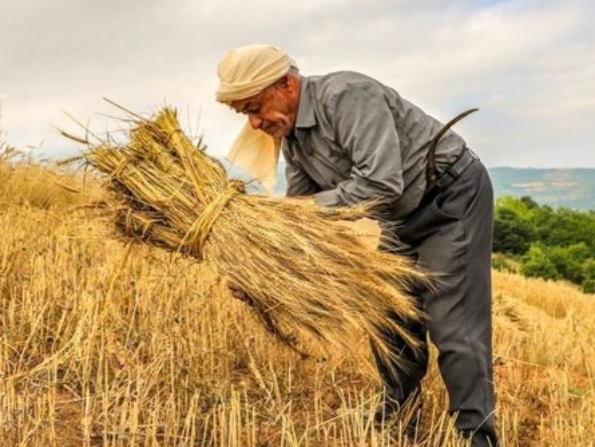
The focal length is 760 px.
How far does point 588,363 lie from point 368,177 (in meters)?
3.57

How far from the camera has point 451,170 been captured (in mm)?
2857

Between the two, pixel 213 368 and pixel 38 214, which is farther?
pixel 38 214

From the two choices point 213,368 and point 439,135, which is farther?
point 213,368

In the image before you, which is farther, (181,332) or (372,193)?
(181,332)

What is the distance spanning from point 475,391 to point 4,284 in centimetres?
252

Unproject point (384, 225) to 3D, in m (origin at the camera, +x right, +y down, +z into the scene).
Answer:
(0.32, 0.01, 2.80)

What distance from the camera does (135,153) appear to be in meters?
2.93

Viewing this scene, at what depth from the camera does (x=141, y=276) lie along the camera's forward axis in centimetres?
409

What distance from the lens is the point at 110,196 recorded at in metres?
2.99

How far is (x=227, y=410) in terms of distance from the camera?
9.34 feet

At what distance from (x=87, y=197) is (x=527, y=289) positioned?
12198 millimetres

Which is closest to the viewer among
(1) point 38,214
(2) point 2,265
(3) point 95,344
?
(3) point 95,344

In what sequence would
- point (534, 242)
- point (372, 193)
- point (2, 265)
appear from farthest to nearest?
point (534, 242)
point (2, 265)
point (372, 193)

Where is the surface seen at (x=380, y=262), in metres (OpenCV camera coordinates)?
(0.29, 0.14, 2.62)

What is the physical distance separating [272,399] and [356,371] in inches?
38.0

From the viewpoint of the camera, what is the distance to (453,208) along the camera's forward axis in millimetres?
2845

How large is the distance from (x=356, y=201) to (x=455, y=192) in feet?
1.45

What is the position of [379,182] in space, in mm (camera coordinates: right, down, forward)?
(278, -139, 2574)

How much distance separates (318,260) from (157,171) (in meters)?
0.75

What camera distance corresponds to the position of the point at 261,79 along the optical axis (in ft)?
8.77

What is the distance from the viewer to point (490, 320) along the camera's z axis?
2.87 m

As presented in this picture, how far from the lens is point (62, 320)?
3.28 m
